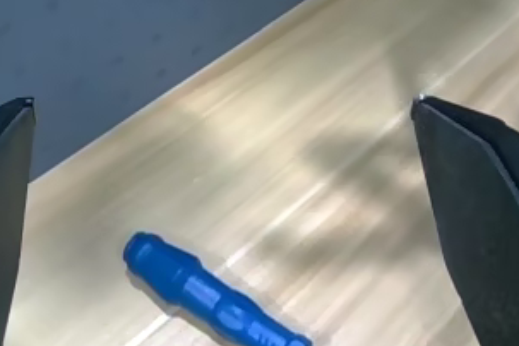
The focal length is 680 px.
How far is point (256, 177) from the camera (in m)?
0.331
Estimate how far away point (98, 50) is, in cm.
31.2
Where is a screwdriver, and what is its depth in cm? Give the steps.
Location: (170, 271)
Edge pixels: (213, 329), (239, 293)
Size in pixels = √((239 - 213)² + (329 - 293)²) = 44 px
True size ≈ 1.7 cm
Distance = focal length · true size / size in pixels = 680 · 1.7 / 44 = 26.3 cm
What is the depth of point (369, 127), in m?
0.350
